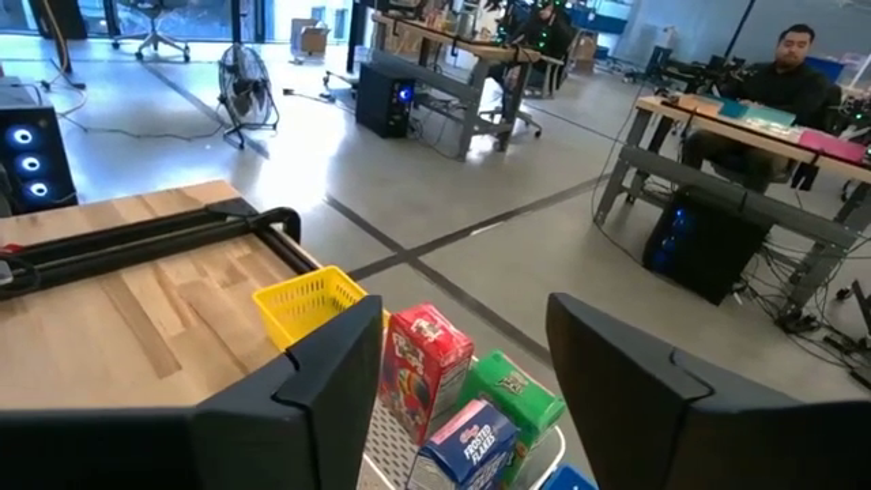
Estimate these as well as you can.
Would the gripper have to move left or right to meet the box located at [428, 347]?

Left

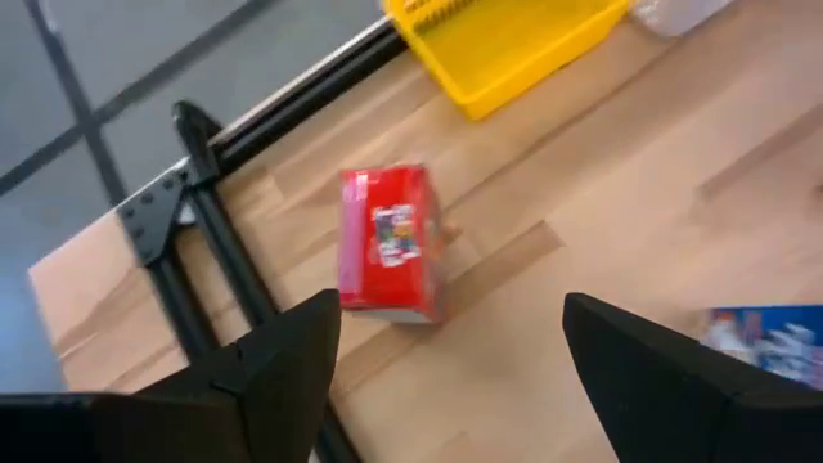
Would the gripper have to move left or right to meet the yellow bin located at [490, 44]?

Right

